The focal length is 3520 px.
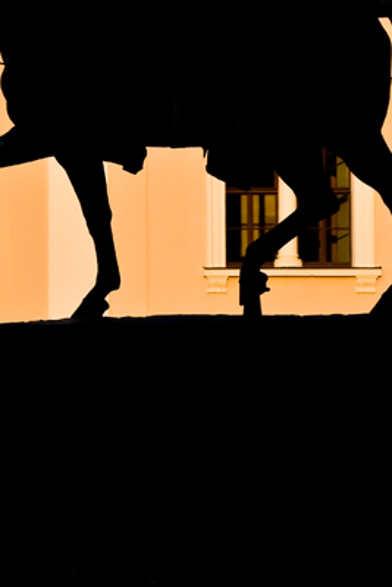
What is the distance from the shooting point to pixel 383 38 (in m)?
18.5

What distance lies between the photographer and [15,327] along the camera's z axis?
1739cm

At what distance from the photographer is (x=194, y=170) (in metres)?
41.0

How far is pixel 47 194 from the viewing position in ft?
134

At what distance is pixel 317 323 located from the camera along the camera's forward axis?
17197 mm

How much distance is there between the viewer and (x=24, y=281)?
134 ft

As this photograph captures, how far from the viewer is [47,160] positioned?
4014 centimetres

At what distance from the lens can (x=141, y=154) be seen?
61.3 feet

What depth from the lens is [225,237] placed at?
4092 cm
